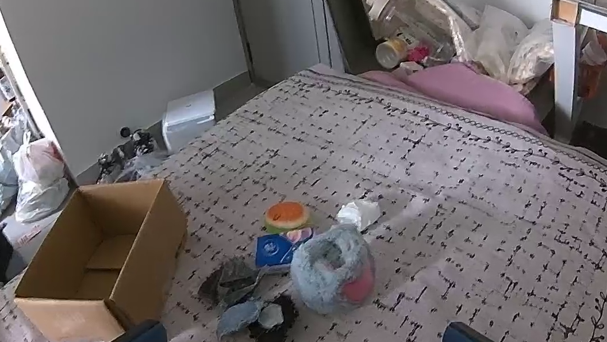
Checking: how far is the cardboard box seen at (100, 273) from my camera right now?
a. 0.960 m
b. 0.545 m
b. 0.545 m
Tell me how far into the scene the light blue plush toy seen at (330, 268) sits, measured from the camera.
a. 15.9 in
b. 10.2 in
a. 15.9 in
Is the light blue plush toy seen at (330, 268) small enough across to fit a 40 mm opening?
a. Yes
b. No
b. No
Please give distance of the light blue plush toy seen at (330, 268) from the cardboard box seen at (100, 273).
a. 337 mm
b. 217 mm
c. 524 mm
a. 337 mm
